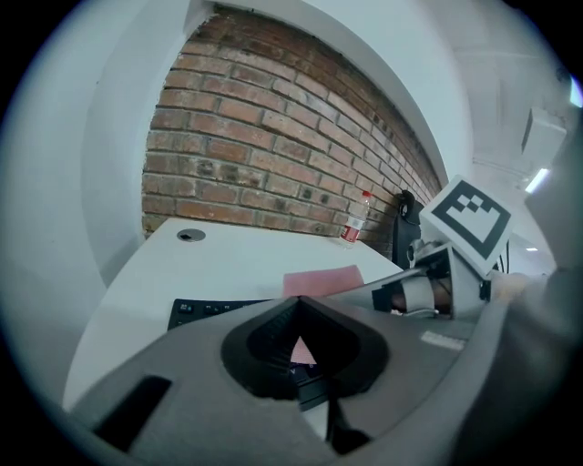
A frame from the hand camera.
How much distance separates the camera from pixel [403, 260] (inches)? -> It's 23 in away.
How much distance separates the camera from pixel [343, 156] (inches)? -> It's 18 in away.
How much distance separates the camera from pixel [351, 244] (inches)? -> It's 19 in away.
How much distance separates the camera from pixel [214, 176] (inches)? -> It's 13 in away.
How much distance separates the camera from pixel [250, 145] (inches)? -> It's 13 in away.
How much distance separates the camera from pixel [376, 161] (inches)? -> It's 21 in away.
